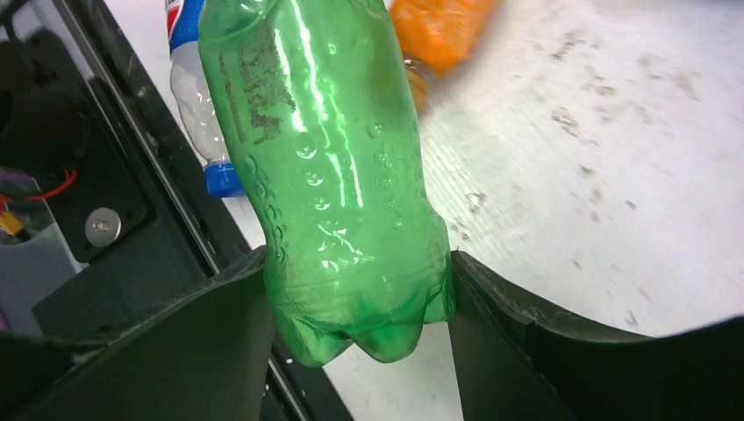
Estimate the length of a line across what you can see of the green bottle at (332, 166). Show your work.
Physical span ≈ 5.2 cm
Opposite edges: (247, 195), (418, 138)
Span in the image = √((418 - 247)² + (195 - 138)²) = 180 px
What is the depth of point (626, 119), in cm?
24.3
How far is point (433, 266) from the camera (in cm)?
10.8
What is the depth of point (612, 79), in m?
0.247
